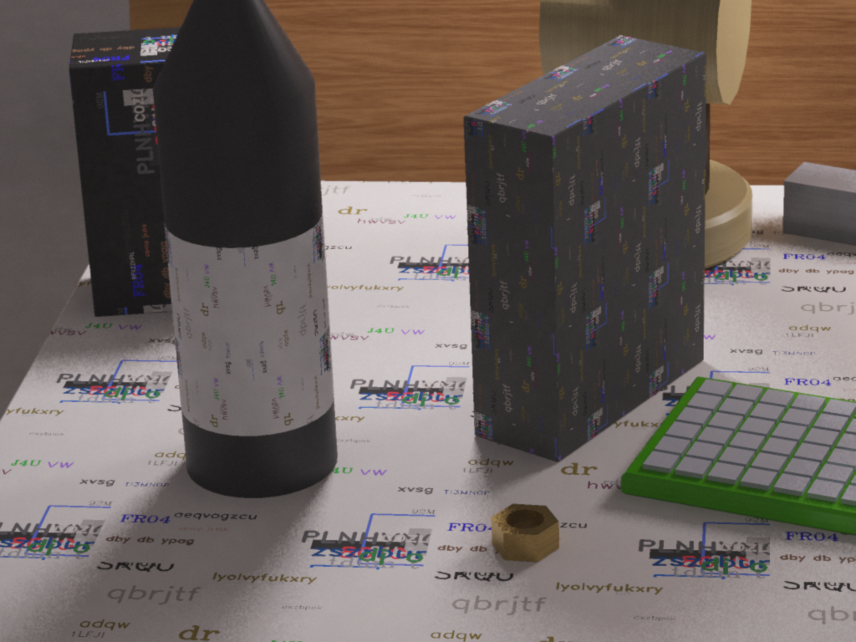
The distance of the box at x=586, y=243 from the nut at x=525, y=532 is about 0.18 m.
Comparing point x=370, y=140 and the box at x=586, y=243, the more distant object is point x=370, y=140.
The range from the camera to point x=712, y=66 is 1.66 m.
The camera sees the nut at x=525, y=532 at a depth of 1.39 m.
